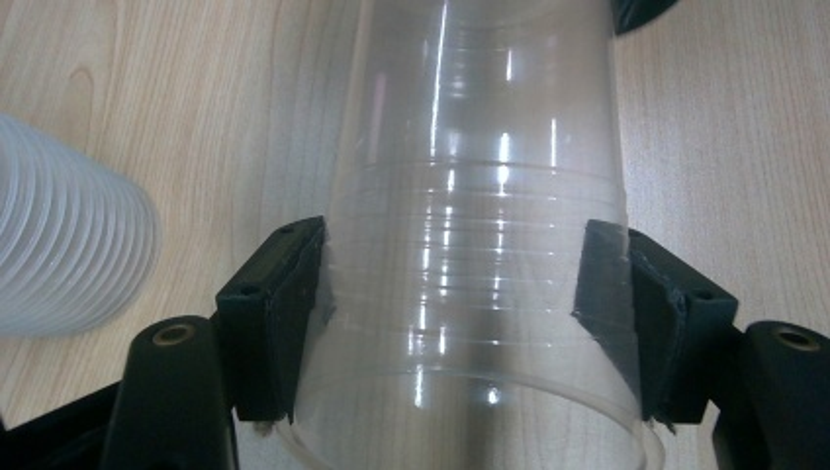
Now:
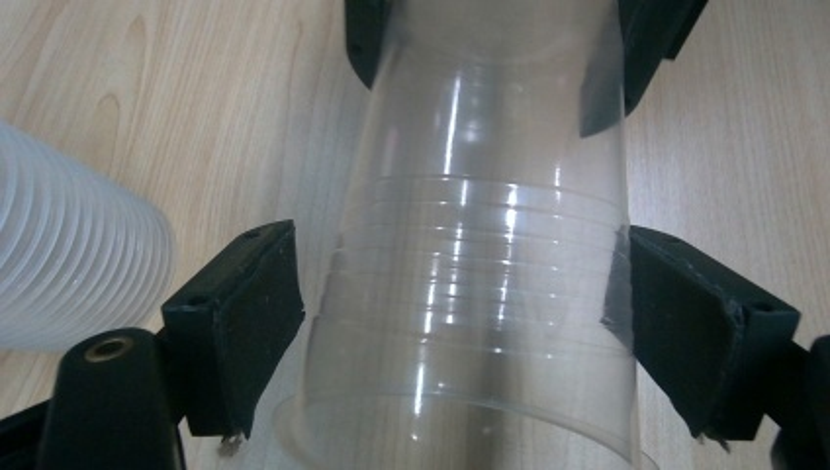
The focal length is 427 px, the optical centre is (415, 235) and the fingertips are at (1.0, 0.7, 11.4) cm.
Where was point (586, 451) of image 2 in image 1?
[587, 417]
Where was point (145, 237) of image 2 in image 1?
[127, 216]
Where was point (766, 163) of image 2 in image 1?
[768, 121]
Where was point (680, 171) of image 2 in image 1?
[679, 131]
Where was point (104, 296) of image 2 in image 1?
[85, 278]
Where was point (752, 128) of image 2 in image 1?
[754, 85]
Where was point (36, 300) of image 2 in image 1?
[11, 282]
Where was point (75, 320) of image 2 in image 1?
[55, 302]
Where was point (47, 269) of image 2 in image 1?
[27, 250]
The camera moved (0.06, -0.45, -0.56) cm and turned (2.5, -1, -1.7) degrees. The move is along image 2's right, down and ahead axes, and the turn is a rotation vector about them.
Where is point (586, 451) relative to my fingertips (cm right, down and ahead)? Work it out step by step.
In image 1: (587, 417)
Lens distortion: small
With the camera's turn undone = (587, 417) rotated by (-2.5, 1, 1.7) degrees = (593, 446)
Parallax in x = 593 - 586 = 7 px, too small to triangulate
Depth ≈ 14.3 cm
Right of the camera = (x - centre x) × depth / focal length = (586 - 415) × 14.3 / 427 = 5.7 cm
Down from the camera = (y - centre y) × depth / focal length = (451 - 235) × 14.3 / 427 = 7.2 cm
Offset = (right, down, depth) - fingertips = (5.7, 7.2, 14.3) - (1.0, 0.7, 11.4) = (4.7, 6.5, 2.9) cm
If I closed now, would that point be between the fingertips? no
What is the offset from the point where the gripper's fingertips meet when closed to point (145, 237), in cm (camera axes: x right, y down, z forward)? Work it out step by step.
In image 1: (127, 216)
Lens distortion: small
With the camera's turn undone = (127, 216) rotated by (-2.5, 1, 1.7) degrees = (139, 226)
Parallax in y = 226 - 237 = -11 px
Pixels from centre = 226 - 235 = -9 px
Depth = (focal length × move down - pixels from centre × move ahead) / parallax = (427 × (-0.45) - (-9) × (-0.56)) / (-11) = (-192.15 - 5.04) / (-11) = -197.19 / (-11) = 17.9 cm
Right of the camera = (x - centre x) × depth / focal length = (145 - 415) × 17.9 / 427 = -11.3 cm
Down from the camera = (y - centre y) × depth / focal length = (237 - 235) × 17.9 / 427 = 0.1 cm
Offset = (right, down, depth) - fingertips = (-11.3, 0.1, 17.9) - (1.0, 0.7, 11.4) = (-12.3, -0.6, 6.5) cm
If I closed now, would that point be between the fingertips? no
